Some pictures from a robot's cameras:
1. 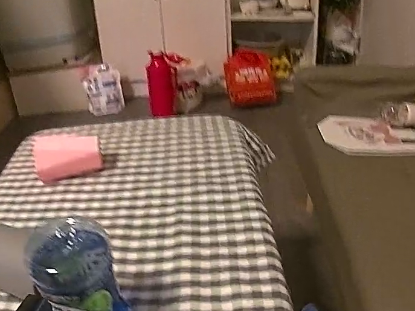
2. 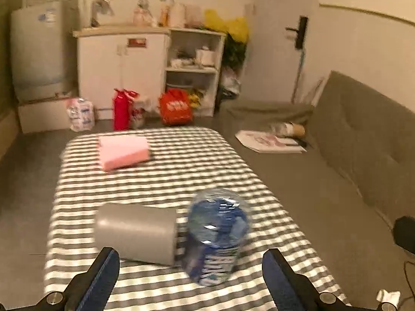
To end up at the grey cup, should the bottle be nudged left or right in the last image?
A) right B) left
B

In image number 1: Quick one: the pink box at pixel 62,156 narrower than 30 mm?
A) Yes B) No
B

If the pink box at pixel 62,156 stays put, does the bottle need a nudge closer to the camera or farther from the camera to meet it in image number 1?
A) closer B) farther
B

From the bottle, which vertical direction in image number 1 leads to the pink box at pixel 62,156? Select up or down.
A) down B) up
B

